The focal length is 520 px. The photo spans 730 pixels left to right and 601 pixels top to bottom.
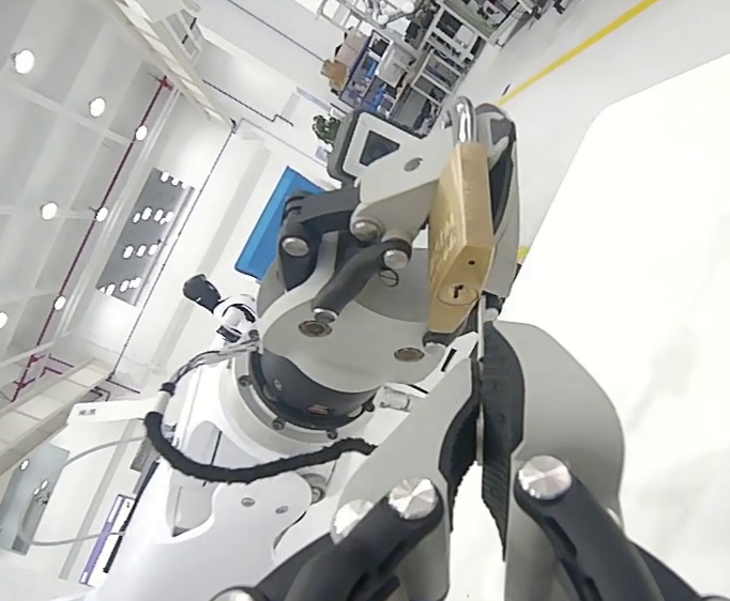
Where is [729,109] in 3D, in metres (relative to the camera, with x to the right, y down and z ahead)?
(0.295, -0.158, 0.380)

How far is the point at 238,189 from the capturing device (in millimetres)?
7157

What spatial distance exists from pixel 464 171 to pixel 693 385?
237 mm

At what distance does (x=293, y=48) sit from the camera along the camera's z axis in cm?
639.7

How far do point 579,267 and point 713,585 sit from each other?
0.337 metres

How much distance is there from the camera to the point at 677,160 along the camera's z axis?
0.419 meters

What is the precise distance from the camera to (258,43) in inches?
250.98

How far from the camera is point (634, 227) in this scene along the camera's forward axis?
0.435m

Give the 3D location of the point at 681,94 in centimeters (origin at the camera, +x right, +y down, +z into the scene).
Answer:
(30.7, -20.2, 46.5)

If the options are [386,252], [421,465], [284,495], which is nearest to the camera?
[421,465]

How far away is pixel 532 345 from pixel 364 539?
6.3cm

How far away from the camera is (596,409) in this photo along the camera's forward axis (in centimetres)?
10.5

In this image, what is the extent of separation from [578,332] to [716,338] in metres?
0.160

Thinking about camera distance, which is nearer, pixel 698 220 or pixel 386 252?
pixel 386 252

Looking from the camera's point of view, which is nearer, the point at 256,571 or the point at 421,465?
the point at 421,465

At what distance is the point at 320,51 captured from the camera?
21.006ft

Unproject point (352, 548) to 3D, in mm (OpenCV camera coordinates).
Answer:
(-1, 44, 89)

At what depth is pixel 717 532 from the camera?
0.225 meters

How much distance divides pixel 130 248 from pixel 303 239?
7649 mm

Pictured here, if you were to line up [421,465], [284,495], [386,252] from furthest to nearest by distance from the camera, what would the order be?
[284,495] → [386,252] → [421,465]

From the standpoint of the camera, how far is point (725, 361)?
0.270 m

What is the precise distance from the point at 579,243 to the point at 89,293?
7.749m
